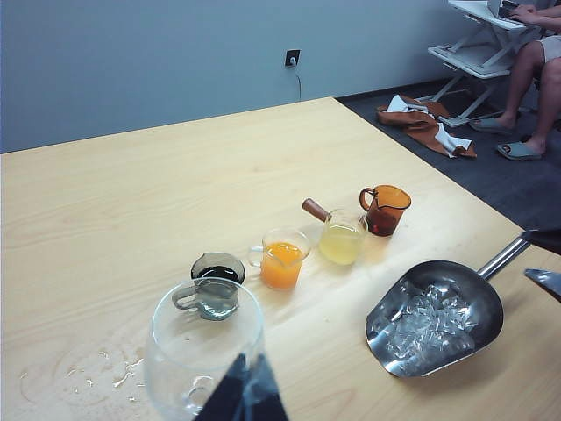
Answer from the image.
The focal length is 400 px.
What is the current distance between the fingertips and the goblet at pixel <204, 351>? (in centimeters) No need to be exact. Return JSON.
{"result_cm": 37}
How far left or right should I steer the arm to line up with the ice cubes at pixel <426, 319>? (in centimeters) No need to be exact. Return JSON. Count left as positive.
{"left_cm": -17}
